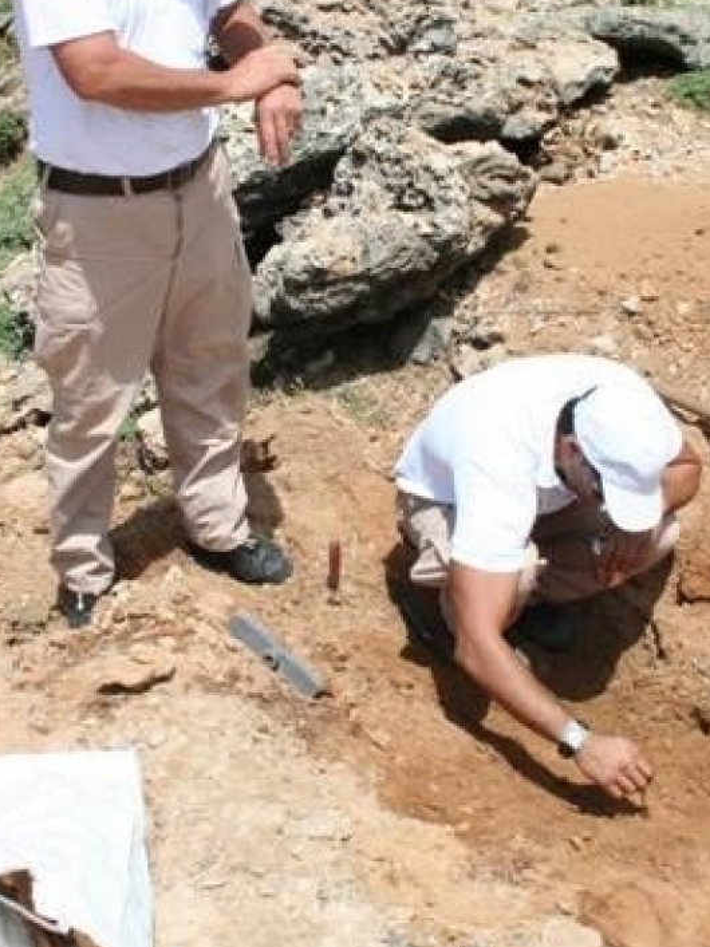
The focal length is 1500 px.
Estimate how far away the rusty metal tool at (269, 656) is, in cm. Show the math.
Opposite edges: (228, 616), (324, 696)
Physical size parallel to the image plane ≈ 33.5 cm
Size in pixels = √((324 - 228)² + (696 - 616)²) = 125 px
Distance from the camera = focal length · physical size / size in pixels = 1500 · 33.5 / 125 = 402.0 cm
